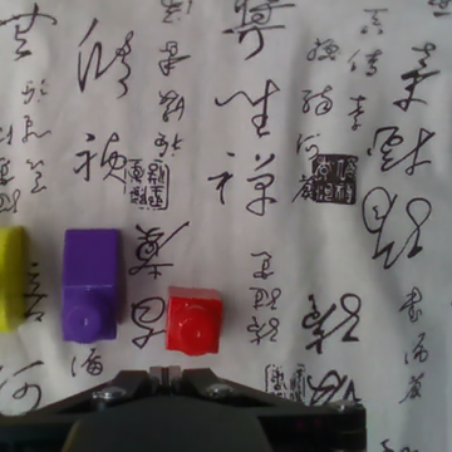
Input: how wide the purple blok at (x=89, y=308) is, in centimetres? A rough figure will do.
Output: 3
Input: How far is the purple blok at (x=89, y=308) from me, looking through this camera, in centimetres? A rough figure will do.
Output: 30
